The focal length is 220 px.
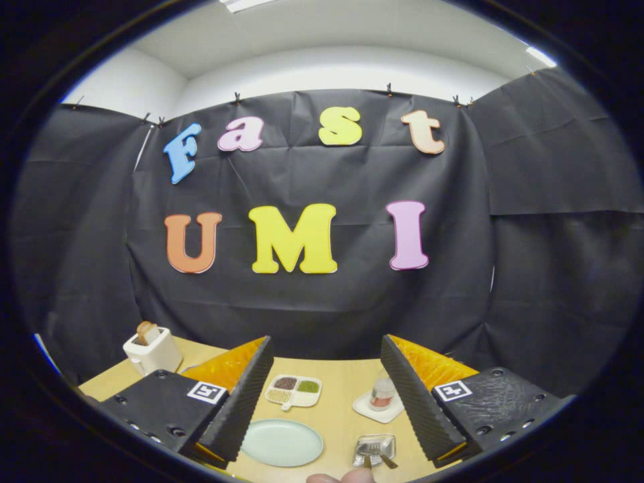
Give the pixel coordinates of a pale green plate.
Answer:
(282, 443)

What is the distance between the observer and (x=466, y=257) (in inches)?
28.73

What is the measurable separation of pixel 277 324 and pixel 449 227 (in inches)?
32.18

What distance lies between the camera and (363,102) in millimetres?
786

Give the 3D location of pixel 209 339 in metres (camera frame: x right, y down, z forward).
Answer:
(-0.522, 0.510, 0.792)

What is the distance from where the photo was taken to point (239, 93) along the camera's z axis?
0.804 m

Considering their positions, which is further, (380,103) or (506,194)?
(380,103)

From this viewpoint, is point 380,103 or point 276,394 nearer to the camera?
point 276,394

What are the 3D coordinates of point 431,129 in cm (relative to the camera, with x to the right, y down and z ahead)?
(49.0, -59.4, 76.2)

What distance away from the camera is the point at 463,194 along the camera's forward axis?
0.737 meters

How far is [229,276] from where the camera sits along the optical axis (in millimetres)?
794

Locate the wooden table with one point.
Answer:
[337, 416]

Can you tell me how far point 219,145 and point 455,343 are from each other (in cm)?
147.9

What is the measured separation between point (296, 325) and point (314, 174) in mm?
675

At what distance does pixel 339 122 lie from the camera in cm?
79.0

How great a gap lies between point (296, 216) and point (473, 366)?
1141 millimetres

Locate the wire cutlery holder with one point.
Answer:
(374, 449)

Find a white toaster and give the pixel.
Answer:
(152, 350)

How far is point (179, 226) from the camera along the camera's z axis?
0.799m

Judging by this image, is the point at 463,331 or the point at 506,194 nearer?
the point at 506,194

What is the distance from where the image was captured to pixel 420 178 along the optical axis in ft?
2.499

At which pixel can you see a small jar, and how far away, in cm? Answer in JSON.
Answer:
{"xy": [382, 394], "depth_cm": 35.4}
